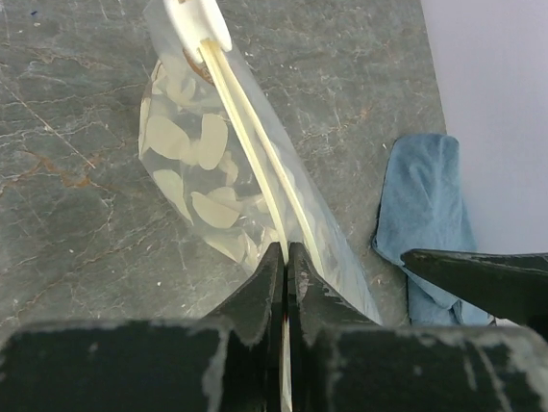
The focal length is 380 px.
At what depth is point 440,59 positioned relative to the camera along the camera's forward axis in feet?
2.29

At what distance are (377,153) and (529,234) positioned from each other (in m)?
0.35

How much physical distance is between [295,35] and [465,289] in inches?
13.65

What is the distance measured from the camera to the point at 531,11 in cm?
58.6

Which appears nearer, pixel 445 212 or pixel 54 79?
pixel 54 79

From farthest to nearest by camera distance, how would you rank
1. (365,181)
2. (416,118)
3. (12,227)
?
(416,118) > (365,181) > (12,227)

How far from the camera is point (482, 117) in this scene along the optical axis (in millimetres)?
658

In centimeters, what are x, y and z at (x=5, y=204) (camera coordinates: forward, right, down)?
(22.3, -15.5, -0.1)

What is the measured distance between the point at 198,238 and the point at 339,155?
0.21 metres

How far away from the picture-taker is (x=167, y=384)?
3.1cm

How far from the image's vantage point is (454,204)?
22.21 inches

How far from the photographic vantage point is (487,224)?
672mm

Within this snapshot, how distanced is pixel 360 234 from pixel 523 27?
47.9 cm

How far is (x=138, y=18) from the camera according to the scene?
0.29m

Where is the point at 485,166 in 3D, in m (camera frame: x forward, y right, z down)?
(0.662, 0.387, -0.073)

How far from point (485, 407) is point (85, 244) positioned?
259mm

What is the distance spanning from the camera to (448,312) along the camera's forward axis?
518 mm

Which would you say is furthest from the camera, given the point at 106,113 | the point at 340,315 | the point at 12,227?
the point at 106,113

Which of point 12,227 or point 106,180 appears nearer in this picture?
point 12,227

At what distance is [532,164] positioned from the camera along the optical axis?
61.0 centimetres

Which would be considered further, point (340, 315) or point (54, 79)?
point (54, 79)

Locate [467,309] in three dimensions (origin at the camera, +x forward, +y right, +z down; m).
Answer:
(0.560, 0.298, 0.159)

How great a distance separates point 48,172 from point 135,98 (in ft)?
0.27
